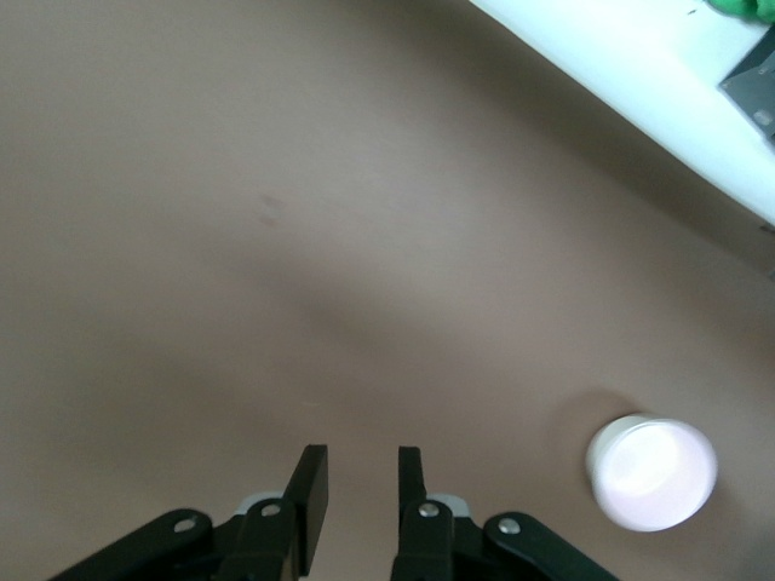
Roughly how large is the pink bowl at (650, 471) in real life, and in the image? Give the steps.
Physical size: about 14.0 cm
Opposite edges: (587, 473), (717, 473)
Apparent size = 717 - 587 = 130 px
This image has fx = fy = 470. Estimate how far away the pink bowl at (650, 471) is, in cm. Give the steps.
Depth = focal length * physical size / apparent size = 470 * 14.0 / 130 = 50.6 cm
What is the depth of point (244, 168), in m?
0.470
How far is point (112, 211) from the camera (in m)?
0.471
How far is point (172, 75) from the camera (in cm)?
45.2
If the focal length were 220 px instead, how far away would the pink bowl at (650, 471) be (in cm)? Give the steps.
Depth = focal length * physical size / apparent size = 220 * 14.0 / 130 = 23.7 cm
